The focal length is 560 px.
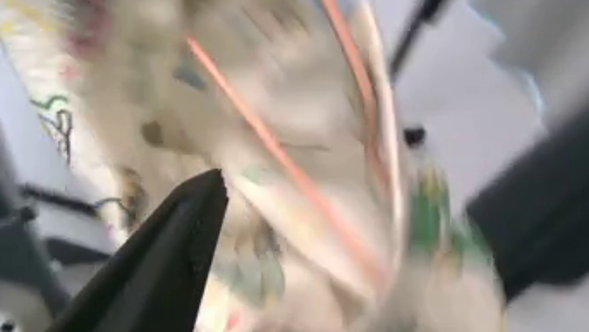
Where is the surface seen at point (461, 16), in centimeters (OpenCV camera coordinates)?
(47.6, -42.8, 154.7)

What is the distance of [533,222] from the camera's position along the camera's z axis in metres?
0.588

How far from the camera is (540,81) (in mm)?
1440

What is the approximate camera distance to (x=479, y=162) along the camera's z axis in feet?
4.346

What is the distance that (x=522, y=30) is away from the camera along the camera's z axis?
4.567ft

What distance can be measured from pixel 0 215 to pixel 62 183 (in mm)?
766

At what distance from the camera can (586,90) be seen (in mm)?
1280

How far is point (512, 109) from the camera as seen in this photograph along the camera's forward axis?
1.425 meters

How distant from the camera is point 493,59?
1491 millimetres

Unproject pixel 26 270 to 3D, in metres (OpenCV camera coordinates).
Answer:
(-0.160, 0.064, 0.364)

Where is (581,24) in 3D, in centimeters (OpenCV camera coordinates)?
(70.0, -35.0, 127.5)

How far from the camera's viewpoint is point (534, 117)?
1.425 metres

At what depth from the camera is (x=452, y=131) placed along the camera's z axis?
4.446 ft
